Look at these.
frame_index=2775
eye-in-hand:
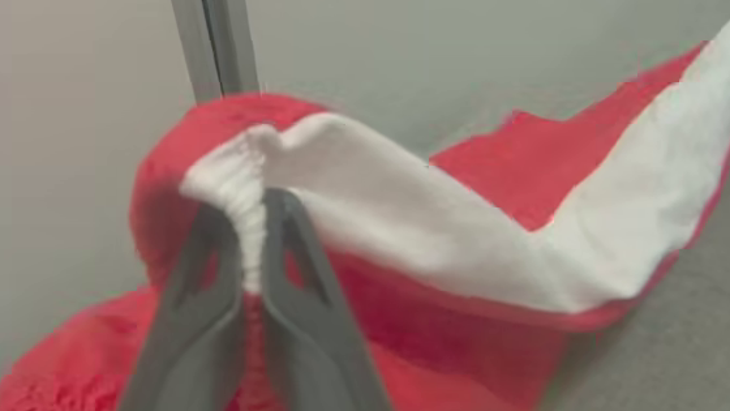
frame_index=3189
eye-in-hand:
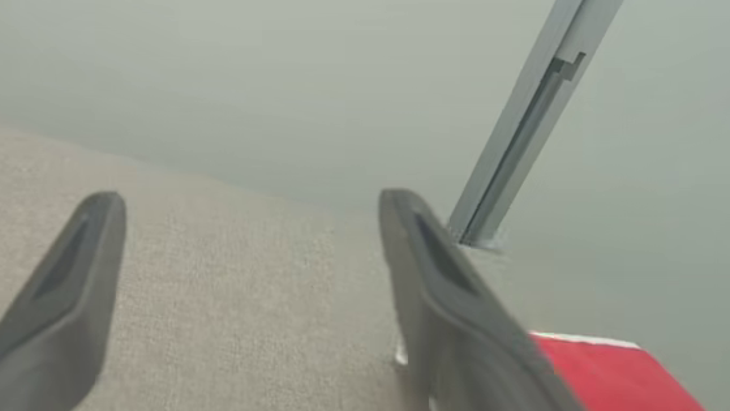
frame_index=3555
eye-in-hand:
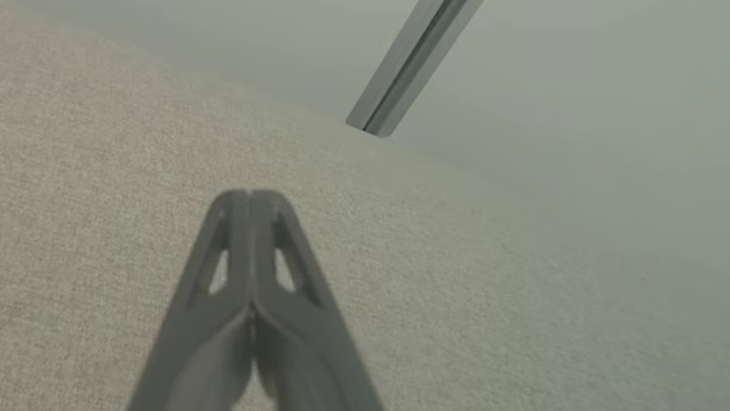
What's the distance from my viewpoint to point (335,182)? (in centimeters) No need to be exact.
37 cm

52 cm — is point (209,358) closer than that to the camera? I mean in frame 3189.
yes

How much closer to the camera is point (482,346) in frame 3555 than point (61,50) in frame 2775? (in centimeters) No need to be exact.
7 cm

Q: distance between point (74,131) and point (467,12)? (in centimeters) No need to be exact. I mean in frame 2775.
47 cm

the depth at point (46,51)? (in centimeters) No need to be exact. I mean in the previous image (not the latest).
63 cm

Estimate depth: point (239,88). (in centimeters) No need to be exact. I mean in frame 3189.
70 cm

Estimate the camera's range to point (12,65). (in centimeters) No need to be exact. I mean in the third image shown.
30 cm

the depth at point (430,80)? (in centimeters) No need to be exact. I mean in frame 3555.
79 cm

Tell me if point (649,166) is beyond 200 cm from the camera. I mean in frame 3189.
no

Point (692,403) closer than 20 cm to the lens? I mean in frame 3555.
no

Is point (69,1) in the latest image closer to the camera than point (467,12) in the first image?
yes

